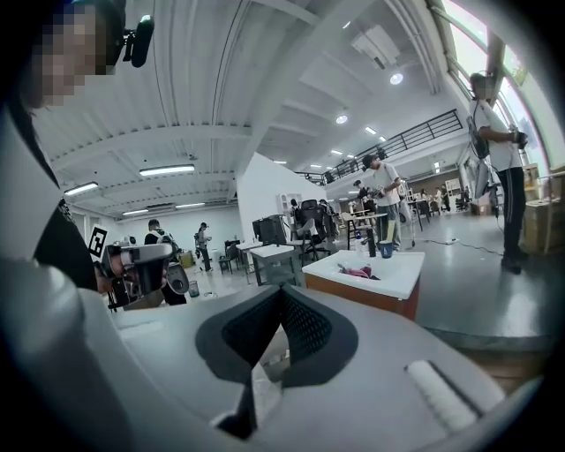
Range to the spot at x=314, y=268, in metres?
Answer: 0.78 m.
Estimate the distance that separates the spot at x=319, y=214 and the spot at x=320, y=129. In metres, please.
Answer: 6.83 m.
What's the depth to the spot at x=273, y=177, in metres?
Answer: 4.68 m.
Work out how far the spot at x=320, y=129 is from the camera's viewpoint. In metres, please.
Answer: 6.69 m.
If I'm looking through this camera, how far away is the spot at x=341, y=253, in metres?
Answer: 0.96 m.
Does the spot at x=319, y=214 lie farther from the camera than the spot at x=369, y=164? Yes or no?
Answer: Yes.
